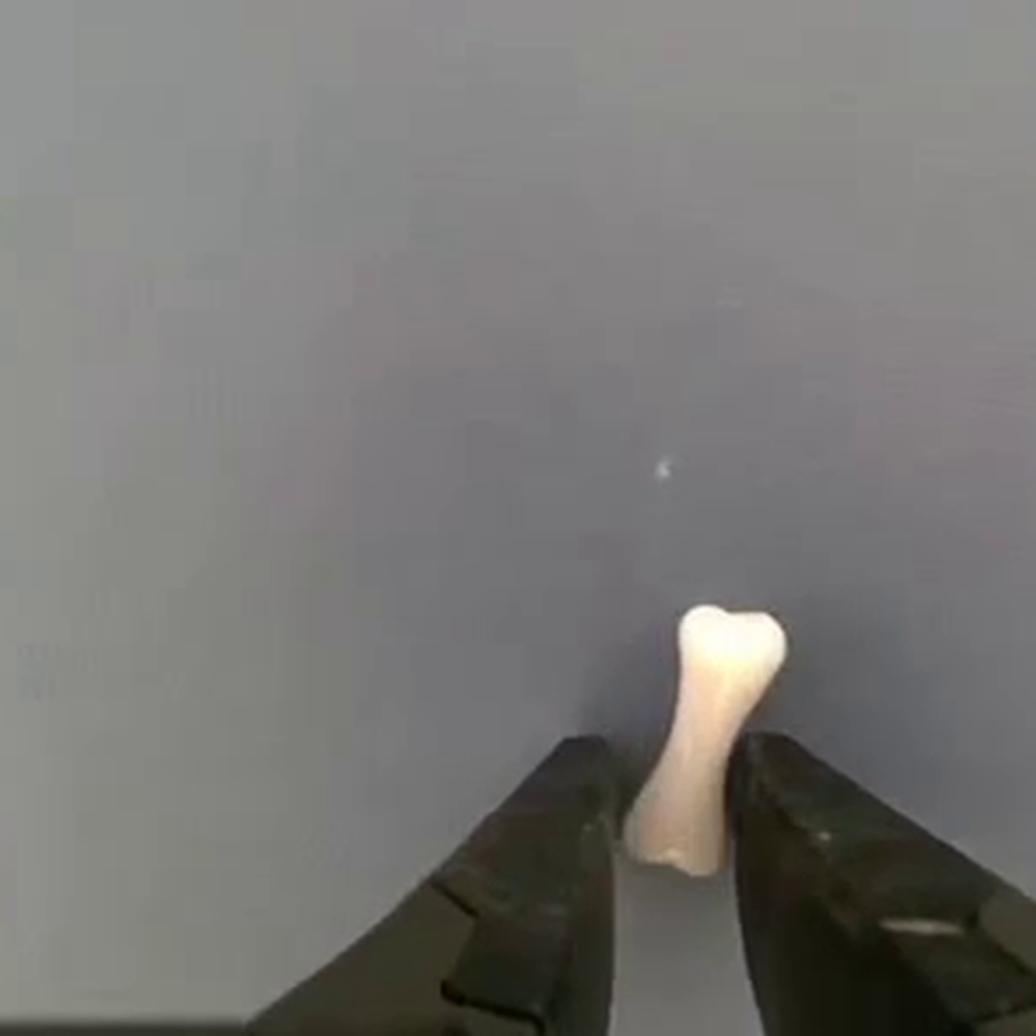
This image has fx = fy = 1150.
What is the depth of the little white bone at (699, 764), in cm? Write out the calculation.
Real size: about 2.6 cm
Endpoints: (672, 867), (740, 613)
Size in pixels = sqrt((740 - 672)^2 + (867 - 613)^2) = 263 px
Depth = focal length * real size / size in pixels = 1150 * 2.6 / 263 = 11.4 cm
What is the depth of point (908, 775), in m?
0.110
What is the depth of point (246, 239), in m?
0.100
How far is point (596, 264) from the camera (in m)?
0.100
